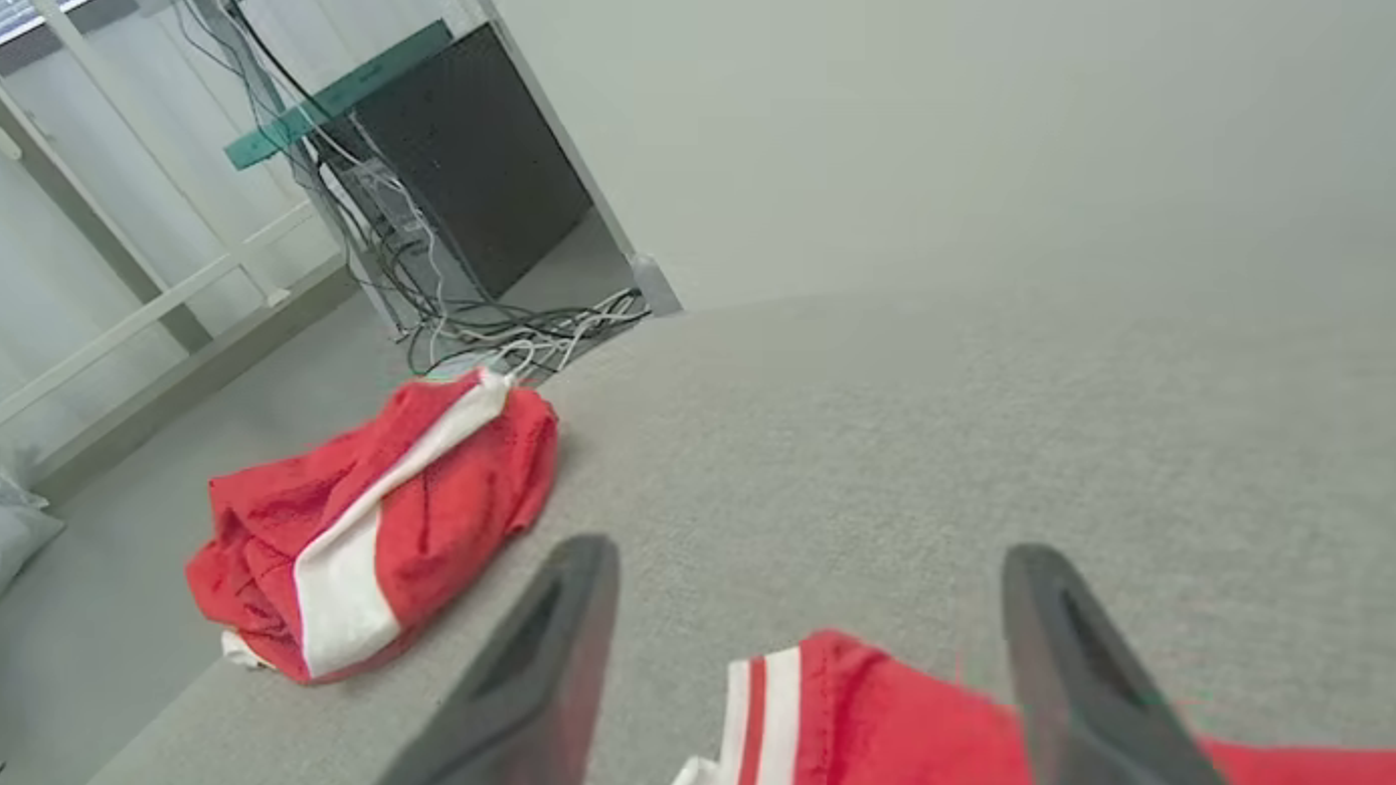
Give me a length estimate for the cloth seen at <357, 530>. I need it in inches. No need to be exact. Roughly 6 inches
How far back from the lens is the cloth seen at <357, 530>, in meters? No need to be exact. Roughly 0.37 meters
